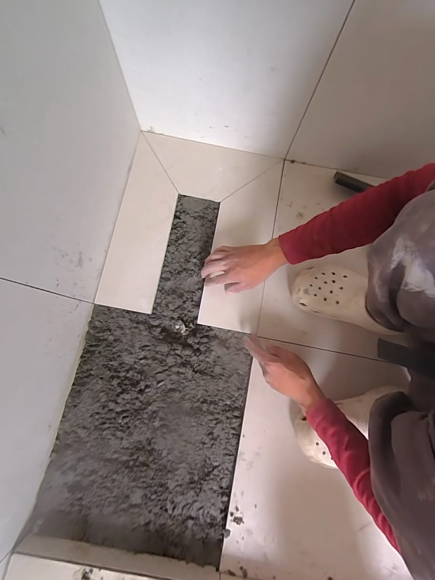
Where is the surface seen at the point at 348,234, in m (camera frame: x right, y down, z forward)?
(0.217, -0.093, 0.433)

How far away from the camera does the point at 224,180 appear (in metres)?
0.612

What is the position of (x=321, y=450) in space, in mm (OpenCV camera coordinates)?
(190, 291, 473)

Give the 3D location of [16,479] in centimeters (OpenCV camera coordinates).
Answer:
(-32.7, 30.8, 42.3)

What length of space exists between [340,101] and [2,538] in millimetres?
950

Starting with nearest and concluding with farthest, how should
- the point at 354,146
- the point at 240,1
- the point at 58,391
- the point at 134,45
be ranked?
the point at 240,1 → the point at 134,45 → the point at 58,391 → the point at 354,146

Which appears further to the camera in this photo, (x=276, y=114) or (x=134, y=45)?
(x=276, y=114)

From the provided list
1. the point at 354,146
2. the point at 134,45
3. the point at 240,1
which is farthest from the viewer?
the point at 354,146

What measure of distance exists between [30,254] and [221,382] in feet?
1.328

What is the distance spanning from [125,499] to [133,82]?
78.9 centimetres

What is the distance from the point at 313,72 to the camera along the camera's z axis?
17.65 inches

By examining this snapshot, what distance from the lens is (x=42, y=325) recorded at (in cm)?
40.1

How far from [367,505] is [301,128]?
66.0 cm

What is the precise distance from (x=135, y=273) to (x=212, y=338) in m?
0.222

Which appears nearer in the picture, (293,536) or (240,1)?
(240,1)

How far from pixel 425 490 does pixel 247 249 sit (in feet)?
1.338

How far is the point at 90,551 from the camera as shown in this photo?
46.2 centimetres

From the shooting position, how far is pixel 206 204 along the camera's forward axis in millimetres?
609

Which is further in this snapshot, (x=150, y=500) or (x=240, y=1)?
(x=150, y=500)

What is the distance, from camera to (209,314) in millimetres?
559

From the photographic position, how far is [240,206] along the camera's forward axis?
1.983 ft

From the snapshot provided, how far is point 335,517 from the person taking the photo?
503 mm

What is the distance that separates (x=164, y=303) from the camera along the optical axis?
0.571 meters
